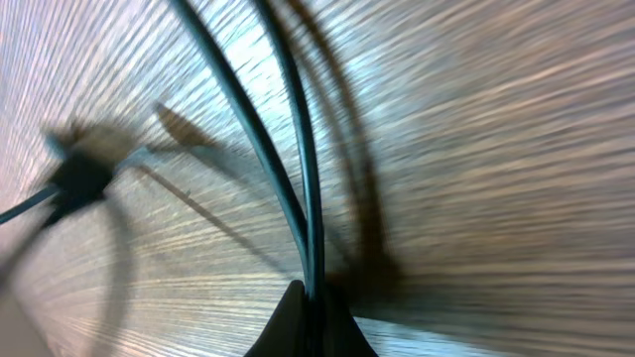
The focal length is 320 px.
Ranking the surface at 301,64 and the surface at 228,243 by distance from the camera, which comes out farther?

the surface at 228,243

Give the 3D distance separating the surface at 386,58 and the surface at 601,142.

approx. 3.7 centimetres

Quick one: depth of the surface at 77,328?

approx. 35.8 centimetres

